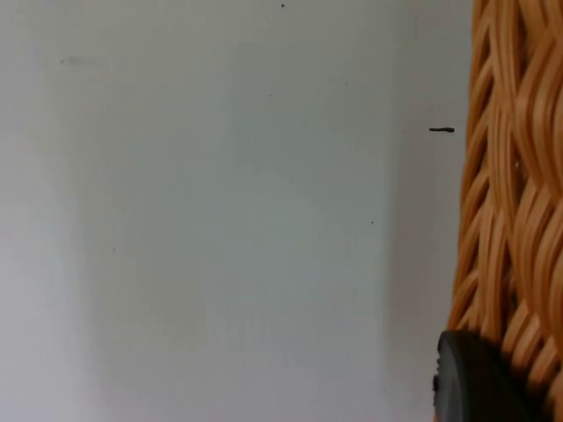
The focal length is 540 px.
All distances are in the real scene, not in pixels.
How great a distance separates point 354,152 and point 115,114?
0.357 ft

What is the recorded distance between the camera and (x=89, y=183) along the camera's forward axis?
222mm

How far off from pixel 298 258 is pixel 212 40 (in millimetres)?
107

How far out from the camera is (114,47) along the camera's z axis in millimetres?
213

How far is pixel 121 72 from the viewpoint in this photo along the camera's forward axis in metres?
0.216

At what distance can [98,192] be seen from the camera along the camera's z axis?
224 millimetres

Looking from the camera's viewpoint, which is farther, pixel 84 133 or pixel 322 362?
pixel 322 362

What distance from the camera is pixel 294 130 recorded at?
0.245m

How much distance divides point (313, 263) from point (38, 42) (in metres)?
0.151

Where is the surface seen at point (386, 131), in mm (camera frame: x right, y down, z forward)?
(49, -43, 260)

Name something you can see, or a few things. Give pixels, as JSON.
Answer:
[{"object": "basket", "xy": [514, 176]}]

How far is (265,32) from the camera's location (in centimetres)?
23.0

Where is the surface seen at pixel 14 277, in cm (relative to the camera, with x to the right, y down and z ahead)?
(-11.0, 2.3, 22.2)

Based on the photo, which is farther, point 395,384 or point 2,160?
point 395,384

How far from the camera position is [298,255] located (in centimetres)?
26.1

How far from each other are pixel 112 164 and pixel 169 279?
0.185 ft

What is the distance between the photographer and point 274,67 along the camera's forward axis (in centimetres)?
23.5

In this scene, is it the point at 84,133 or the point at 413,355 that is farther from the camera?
the point at 413,355
